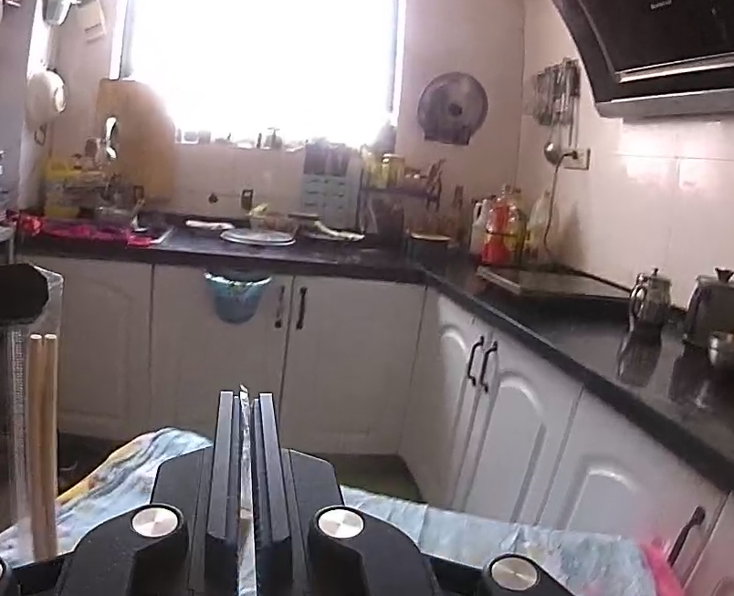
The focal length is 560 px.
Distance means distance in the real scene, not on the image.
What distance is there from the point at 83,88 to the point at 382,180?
3.901 feet

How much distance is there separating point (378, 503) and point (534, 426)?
1.595 feet

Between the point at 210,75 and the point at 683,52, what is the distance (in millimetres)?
1674

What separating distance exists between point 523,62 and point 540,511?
1.850 metres

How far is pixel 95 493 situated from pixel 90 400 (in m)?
1.058

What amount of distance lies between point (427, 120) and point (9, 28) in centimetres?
159.4

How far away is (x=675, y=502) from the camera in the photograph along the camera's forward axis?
68.0cm

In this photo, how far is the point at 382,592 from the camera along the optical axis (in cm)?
6.7

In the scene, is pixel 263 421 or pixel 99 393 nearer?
pixel 263 421

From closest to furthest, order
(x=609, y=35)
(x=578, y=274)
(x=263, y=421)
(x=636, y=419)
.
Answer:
(x=263, y=421) → (x=636, y=419) → (x=609, y=35) → (x=578, y=274)

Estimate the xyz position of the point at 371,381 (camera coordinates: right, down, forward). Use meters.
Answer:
(0.017, 0.260, 1.758)

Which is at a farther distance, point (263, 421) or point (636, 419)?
point (636, 419)

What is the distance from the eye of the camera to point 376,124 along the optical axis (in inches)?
85.56

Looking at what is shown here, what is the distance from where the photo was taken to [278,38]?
2.036 m

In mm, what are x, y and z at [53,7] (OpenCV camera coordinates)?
(-1060, -1039, 1558)

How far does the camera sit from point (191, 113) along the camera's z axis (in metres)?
2.005

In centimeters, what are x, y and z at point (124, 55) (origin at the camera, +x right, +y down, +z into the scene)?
(-91.2, -95.7, 189.3)

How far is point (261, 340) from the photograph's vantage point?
64.50 inches

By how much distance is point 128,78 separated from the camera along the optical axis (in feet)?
6.051

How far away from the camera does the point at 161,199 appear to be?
1.950 m

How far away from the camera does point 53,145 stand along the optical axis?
5.912 ft

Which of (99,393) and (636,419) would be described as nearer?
(636,419)

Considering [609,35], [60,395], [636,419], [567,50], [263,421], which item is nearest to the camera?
[263,421]
